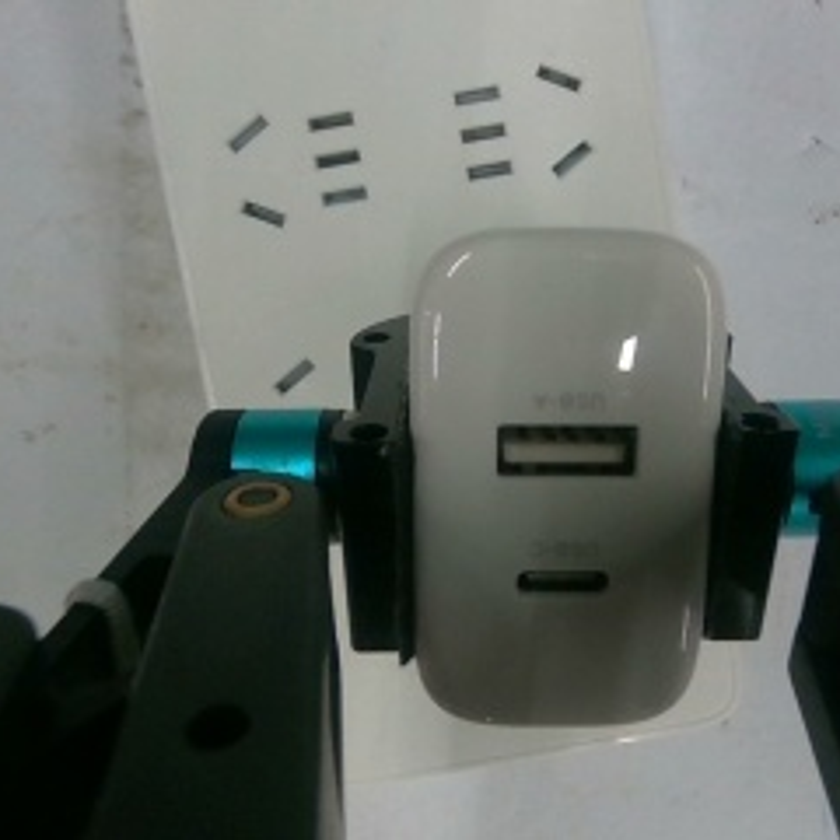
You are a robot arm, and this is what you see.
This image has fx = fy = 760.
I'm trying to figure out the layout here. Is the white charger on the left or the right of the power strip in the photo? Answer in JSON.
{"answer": "right"}
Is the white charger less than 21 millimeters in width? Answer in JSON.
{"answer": false}
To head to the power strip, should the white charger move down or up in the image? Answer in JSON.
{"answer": "up"}
